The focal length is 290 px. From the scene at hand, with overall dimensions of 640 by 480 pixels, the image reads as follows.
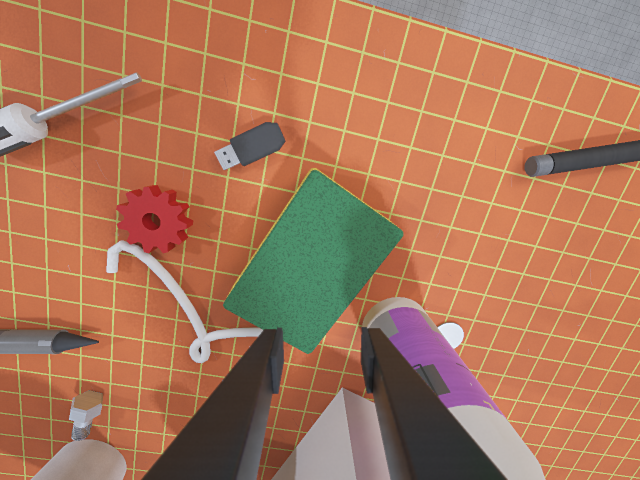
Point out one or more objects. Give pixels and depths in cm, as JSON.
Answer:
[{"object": "coin", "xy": [452, 333], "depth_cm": 22.8}, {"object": "screwdriver", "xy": [34, 125], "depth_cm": 16.4}, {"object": "sponge", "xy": [312, 262], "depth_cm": 17.6}, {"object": "plug", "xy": [251, 145], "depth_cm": 17.6}, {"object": "gear", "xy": [145, 224], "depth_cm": 18.6}, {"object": "marker", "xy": [583, 158], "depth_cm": 18.3}]

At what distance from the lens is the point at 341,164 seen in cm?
19.0

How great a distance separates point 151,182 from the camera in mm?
188

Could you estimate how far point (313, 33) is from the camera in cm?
16.9

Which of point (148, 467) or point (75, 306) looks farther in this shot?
point (148, 467)

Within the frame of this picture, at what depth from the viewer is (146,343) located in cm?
22.1

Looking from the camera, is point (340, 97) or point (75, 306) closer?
point (340, 97)

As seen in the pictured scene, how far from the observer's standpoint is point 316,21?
0.167 meters

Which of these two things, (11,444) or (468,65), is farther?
(11,444)

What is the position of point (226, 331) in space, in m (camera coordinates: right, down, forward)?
(-0.069, 0.068, 0.216)

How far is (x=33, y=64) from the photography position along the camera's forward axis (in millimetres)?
167

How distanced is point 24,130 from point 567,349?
40.5cm

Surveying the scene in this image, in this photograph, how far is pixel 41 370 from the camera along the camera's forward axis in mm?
224

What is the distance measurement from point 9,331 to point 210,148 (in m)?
0.193

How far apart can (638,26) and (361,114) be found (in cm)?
142.5

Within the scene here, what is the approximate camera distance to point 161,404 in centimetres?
23.8

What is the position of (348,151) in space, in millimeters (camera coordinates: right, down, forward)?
(18, -57, 188)

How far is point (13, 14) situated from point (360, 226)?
22.5 centimetres
